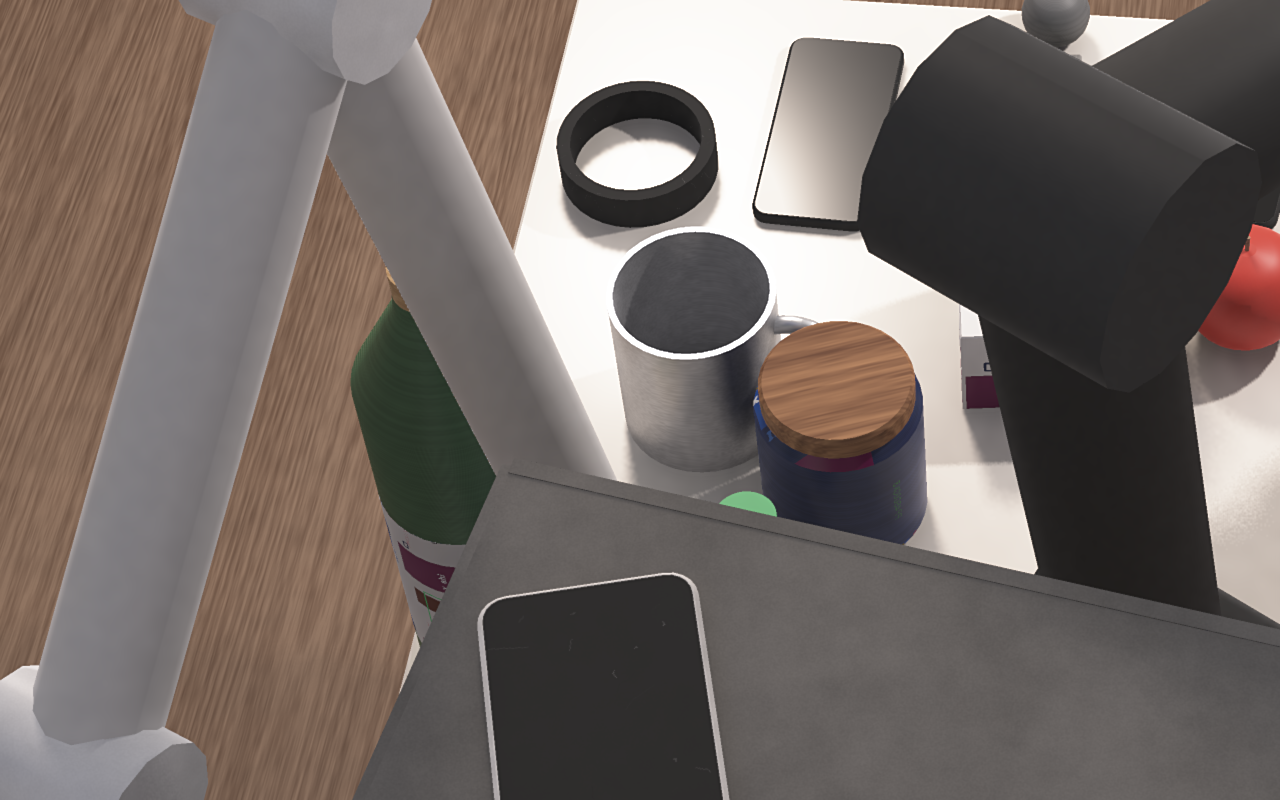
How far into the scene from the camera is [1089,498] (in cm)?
130.1

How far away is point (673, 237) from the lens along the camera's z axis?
176.0cm

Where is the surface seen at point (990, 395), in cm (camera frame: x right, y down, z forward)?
(18.8, -0.2, 178.2)

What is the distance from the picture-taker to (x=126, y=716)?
1.128 m

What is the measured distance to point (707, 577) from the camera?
1134 millimetres

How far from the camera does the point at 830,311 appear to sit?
1.843 metres

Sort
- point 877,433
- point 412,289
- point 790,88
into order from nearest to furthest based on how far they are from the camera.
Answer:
1. point 412,289
2. point 877,433
3. point 790,88

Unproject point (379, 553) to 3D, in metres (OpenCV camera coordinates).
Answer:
(-0.208, 0.122, 2.643)

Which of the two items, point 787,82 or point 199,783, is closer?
point 199,783

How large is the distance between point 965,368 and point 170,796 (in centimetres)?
72.2

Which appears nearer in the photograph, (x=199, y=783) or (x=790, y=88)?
(x=199, y=783)

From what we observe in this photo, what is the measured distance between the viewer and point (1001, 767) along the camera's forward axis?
3.537 ft

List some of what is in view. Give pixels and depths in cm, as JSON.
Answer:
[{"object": "mug", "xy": [694, 315], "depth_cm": 181.4}]

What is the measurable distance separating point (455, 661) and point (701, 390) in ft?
2.028

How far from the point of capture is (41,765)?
3.688ft

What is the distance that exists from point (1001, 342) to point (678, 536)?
0.156m

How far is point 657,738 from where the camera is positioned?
1.088 metres

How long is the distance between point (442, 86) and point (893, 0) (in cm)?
40.9
